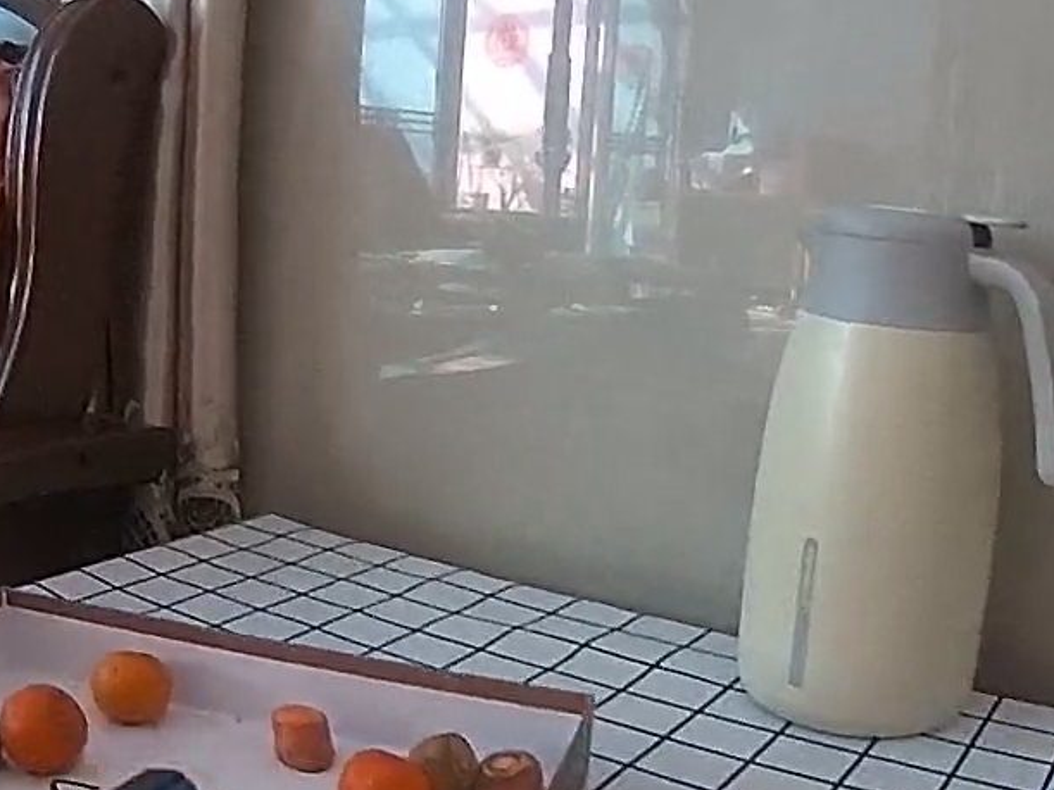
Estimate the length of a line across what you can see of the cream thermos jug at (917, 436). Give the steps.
Physical size: about 26.6 cm
Endpoints: (858, 734), (961, 218)
Apparent size = sqrt((961 - 858)^2 + (734 - 218)^2) = 526 px
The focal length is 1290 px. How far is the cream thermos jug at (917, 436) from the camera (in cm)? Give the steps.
Depth = focal length * physical size / apparent size = 1290 * 26.6 / 526 = 65.2 cm
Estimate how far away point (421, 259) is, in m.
0.91
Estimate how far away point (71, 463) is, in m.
0.86
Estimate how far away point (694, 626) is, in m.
0.85
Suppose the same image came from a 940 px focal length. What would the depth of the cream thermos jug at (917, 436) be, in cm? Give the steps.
Depth = focal length * physical size / apparent size = 940 * 26.6 / 526 = 47.5 cm
